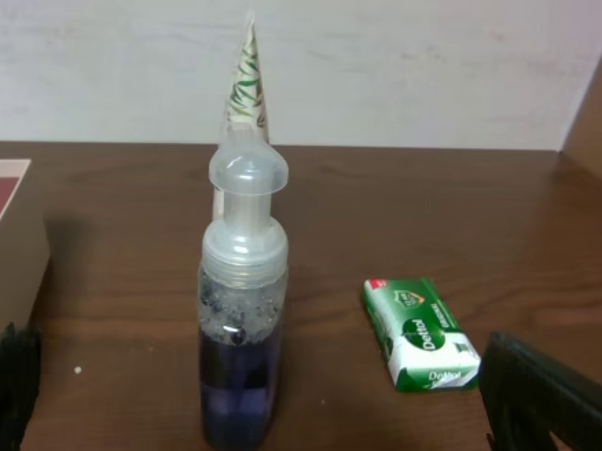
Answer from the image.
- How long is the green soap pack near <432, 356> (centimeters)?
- I'd put the green soap pack near <432, 356> at 8.4 cm.
